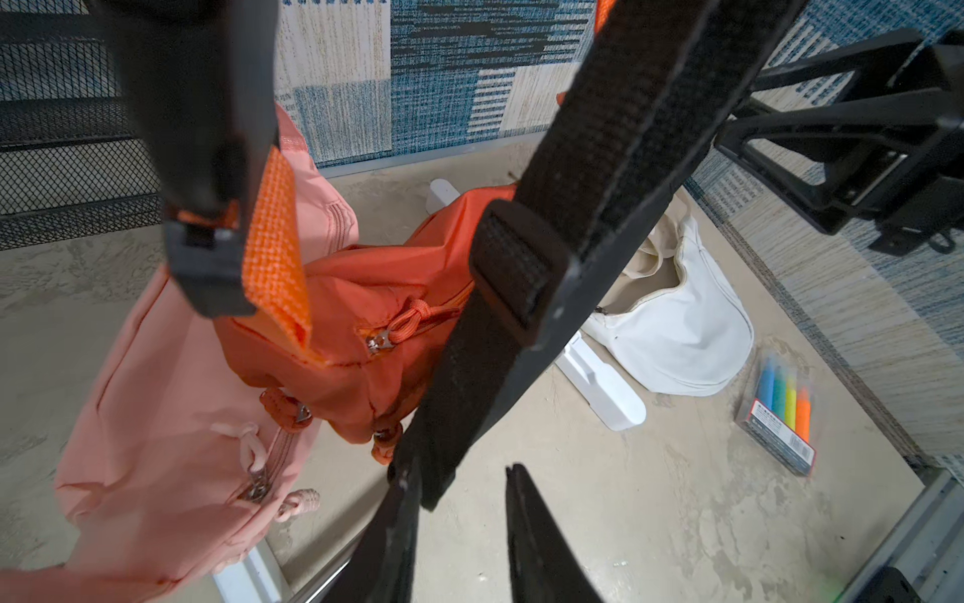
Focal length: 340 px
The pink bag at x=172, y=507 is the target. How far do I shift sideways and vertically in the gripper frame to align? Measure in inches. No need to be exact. left 6 and down 3
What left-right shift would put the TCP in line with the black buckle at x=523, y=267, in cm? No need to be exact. right 1
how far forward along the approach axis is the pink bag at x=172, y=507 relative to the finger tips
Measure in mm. 41
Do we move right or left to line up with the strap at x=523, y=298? right
